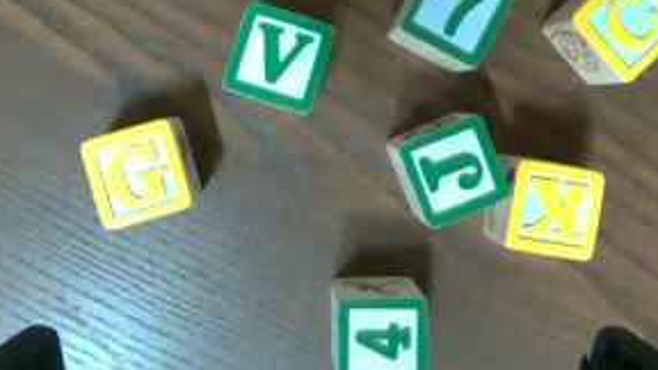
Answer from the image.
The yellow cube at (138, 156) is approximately 33 mm in width.
